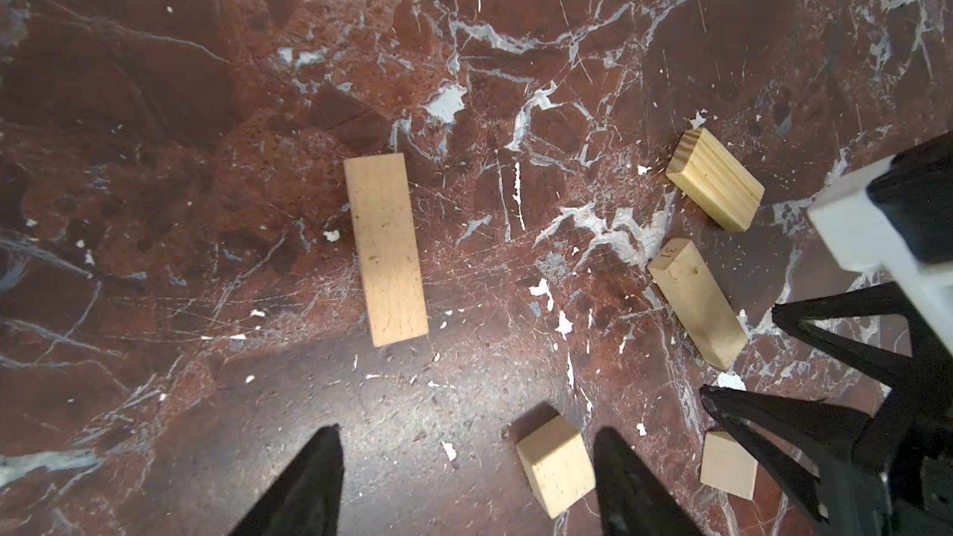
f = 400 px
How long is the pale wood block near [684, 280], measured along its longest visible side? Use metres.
about 0.079 m
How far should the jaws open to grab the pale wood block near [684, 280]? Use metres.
about 0.029 m
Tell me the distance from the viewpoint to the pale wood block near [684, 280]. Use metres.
about 0.225 m
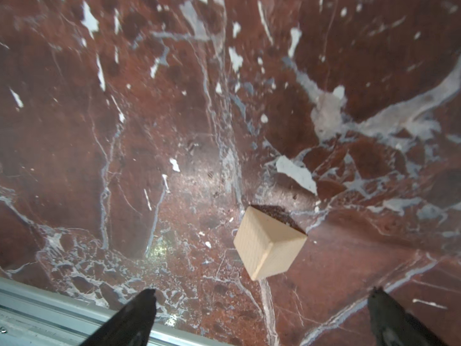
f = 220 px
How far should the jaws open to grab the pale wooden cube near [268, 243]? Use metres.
about 0.038 m
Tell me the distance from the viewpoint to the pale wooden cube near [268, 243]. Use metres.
about 0.112 m
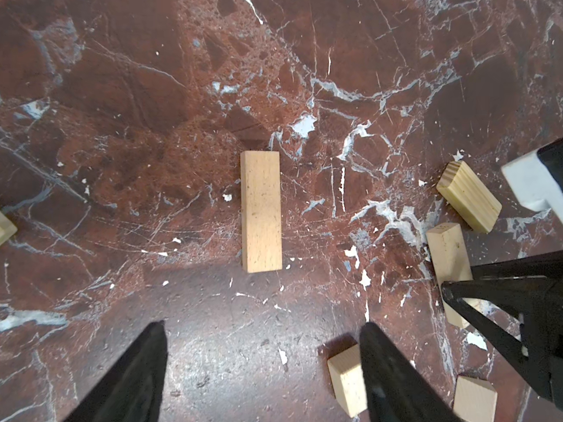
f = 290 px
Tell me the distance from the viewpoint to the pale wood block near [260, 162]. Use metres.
about 0.197 m
